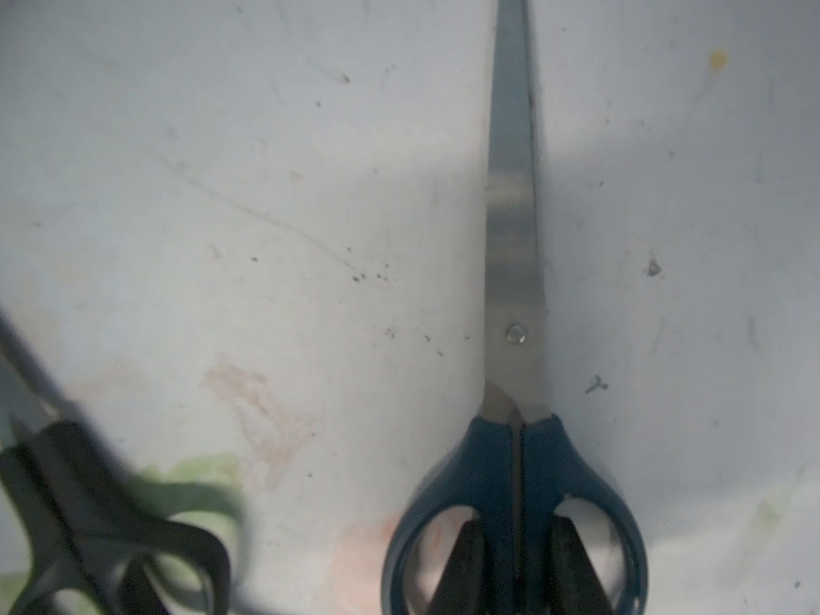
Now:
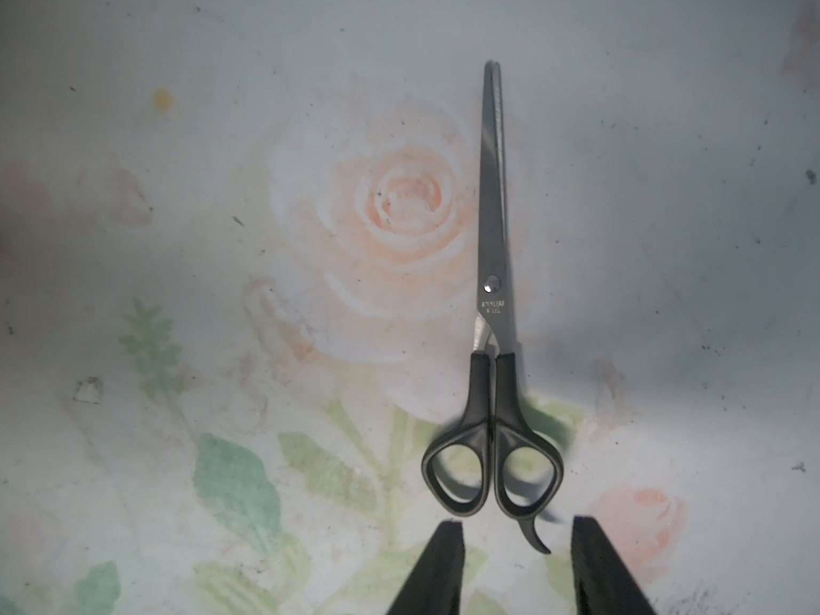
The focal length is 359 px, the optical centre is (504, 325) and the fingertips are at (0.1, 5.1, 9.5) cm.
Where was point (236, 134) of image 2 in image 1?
out of view
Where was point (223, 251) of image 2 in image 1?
out of view
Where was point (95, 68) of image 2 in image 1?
out of view
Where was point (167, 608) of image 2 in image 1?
out of view
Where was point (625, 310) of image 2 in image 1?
[207, 279]
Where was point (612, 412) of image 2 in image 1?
[277, 435]
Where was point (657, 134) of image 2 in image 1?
out of view
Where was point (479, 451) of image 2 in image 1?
[82, 587]
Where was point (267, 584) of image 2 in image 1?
out of view
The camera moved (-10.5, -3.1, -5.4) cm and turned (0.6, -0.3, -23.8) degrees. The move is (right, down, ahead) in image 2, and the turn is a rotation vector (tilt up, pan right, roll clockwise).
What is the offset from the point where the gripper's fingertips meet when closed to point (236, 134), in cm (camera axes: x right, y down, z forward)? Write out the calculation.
Match in image 1: out of view, so can't triangulate
Estimated depth ≈ 12.7 cm
Right of the camera ≈ -9.5 cm
Down from the camera ≈ -6.3 cm
Offset = (right, down, depth) - fingertips = (-9.5, -6.3, 12.7) - (0.1, 5.1, 9.5) = (-9.6, -11.4, 3.2) cm
Between the fingers? no
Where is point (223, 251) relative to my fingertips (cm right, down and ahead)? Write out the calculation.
Match in image 1: out of view, so can't triangulate
Estimated depth ≈ 13.3 cm
Right of the camera ≈ -10.5 cm
Down from the camera ≈ -2.6 cm
Offset = (right, down, depth) - fingertips = (-10.5, -2.6, 13.3) - (0.1, 5.1, 9.5) = (-10.6, -7.7, 3.8) cm
Between the fingers? no
